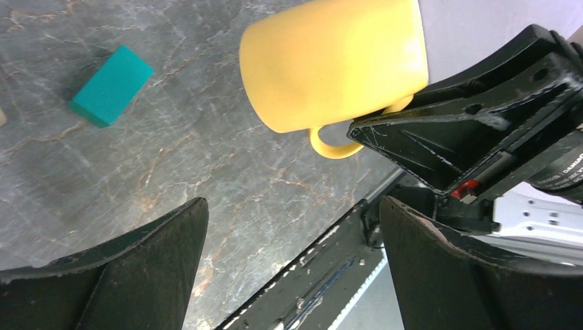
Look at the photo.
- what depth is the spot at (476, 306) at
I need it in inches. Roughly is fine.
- about 3 in
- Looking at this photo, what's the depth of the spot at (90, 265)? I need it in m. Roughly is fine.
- about 0.07 m
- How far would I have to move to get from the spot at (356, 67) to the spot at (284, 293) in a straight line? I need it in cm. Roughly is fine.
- about 27 cm
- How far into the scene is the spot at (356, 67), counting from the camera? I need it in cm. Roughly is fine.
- about 16 cm
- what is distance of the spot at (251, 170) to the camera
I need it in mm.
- about 301 mm
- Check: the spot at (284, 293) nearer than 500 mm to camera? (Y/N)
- Y
